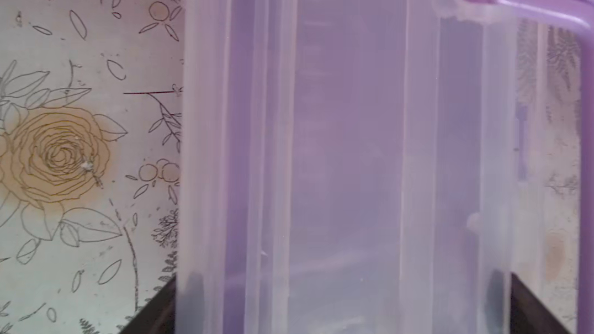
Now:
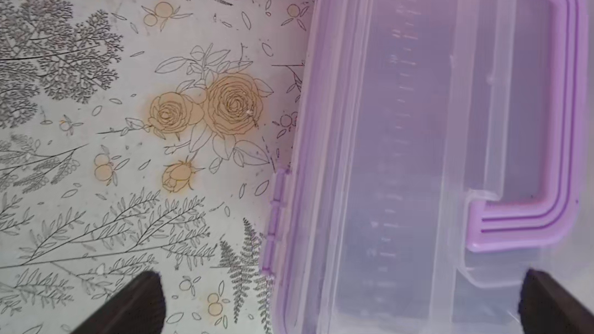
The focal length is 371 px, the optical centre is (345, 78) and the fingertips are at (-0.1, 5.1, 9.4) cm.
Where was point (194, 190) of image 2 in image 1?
out of view
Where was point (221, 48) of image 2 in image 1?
[32, 68]
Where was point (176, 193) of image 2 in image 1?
out of view
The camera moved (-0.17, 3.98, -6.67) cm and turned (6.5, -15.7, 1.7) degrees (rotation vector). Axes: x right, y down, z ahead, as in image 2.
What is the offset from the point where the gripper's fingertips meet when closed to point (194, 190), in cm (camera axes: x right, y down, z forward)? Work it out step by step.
In image 1: out of view, so can't triangulate
Depth by eye ≈ 24.9 cm
Right of the camera ≈ -10.1 cm
Down from the camera ≈ 7.0 cm
From the fingertips = (right, down, depth) - fingertips = (-10.1, 7.0, 24.9) - (-0.1, 5.1, 9.4) = (-10.0, 1.9, 15.5) cm
Between the fingers? no
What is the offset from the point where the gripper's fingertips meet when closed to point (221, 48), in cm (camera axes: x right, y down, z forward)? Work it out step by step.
In image 1: (32, 68)
Lens distortion: small
Corrected for the turn = (32, 68) rotated by (-6.5, 15.7, -1.7) degrees = (176, 115)
Parallax in y = 115 - 48 = 67 px
Pixels from centre = 115 - 78 = 37 px
Depth = (focal length * move down - pixels from centre * move ahead) / parallax = (371 * 3.98 - 37 * (-6.67)) / 67 = (1476.58 - (-246.79)) / 67 = 1723.37 / 67 = 25.7 cm
Right of the camera = (x - centre x) * depth / focal length = (221 - 345) * 25.7 / 371 = -8.6 cm
Down from the camera = (y - centre y) * depth / focal length = (48 - 78) * 25.7 / 371 = -2.1 cm
From the fingertips = (right, down, depth) - fingertips = (-8.6, -2.1, 25.7) - (-0.1, 5.1, 9.4) = (-8.5, -7.2, 16.3) cm
Between the fingers? no
